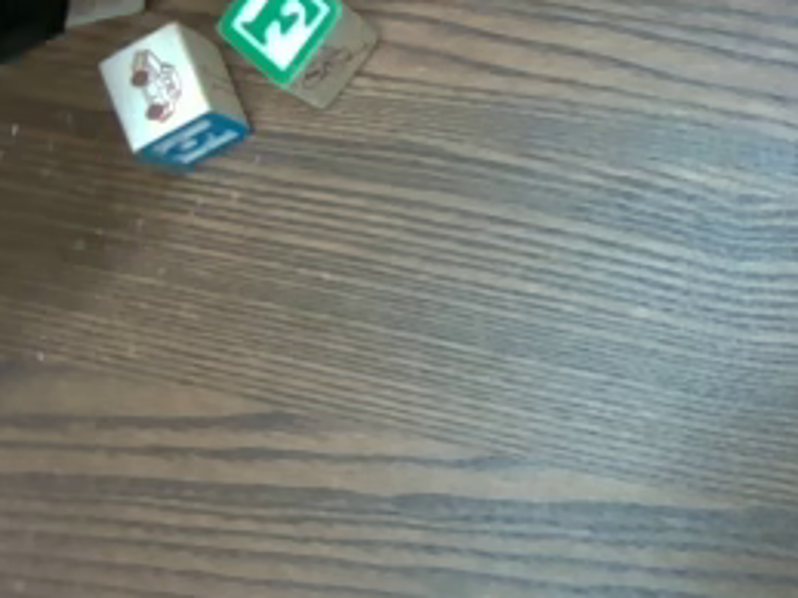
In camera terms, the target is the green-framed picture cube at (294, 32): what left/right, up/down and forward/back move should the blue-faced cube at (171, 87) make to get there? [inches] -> right 1.5 inches / up 0.5 inches / back 0.4 inches
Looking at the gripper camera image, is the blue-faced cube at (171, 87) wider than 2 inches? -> no
